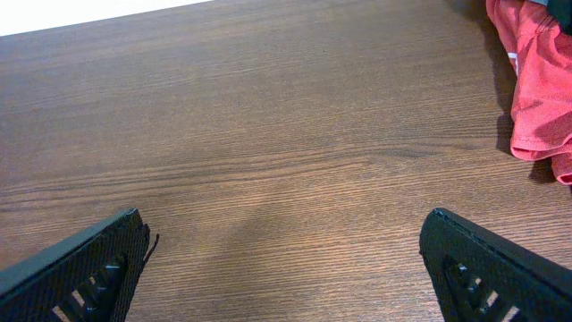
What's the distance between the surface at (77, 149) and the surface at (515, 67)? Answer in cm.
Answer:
Around 51.5 centimeters.
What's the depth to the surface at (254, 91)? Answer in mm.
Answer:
Around 366 millimeters.
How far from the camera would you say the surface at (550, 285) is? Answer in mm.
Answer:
Around 55 millimeters.
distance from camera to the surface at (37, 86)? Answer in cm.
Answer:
Around 44.1 centimeters.
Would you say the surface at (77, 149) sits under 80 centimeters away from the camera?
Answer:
Yes.
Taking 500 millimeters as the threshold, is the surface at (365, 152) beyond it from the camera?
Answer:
No.
